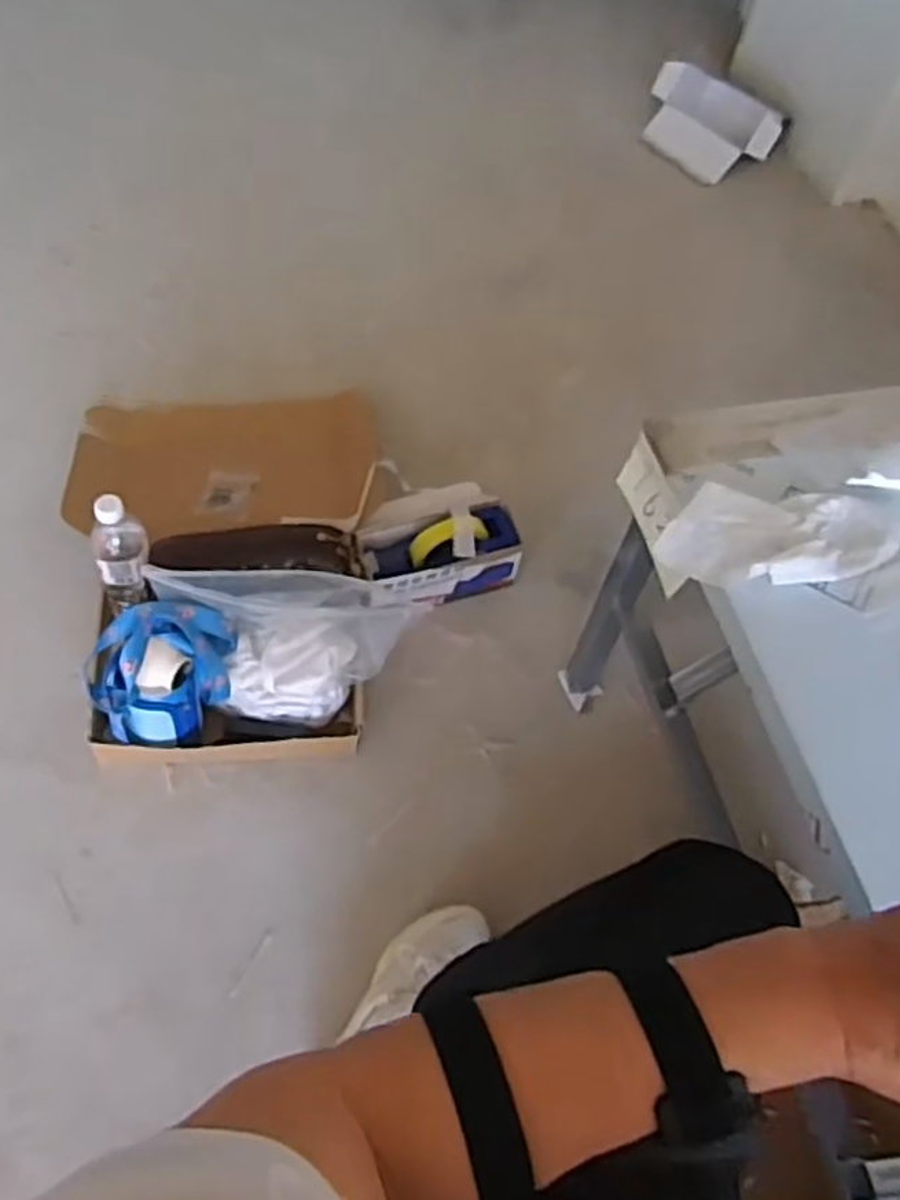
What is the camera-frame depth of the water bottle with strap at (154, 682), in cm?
103.4
